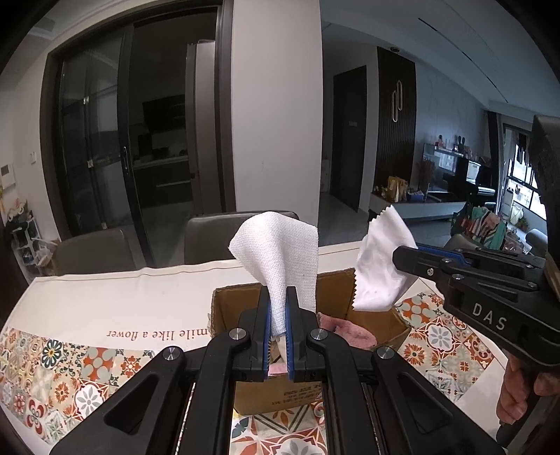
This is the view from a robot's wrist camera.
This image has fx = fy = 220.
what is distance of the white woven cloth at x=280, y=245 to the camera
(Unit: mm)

approx. 130 millimetres

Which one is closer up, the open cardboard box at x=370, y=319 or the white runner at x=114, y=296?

the open cardboard box

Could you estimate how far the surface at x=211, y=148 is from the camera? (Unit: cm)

approx. 129.0 centimetres

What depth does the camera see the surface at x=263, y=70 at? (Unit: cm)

approx. 100.8 centimetres

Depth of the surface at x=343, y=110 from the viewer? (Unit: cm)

approx. 274.1 centimetres

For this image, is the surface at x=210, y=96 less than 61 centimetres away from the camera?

no

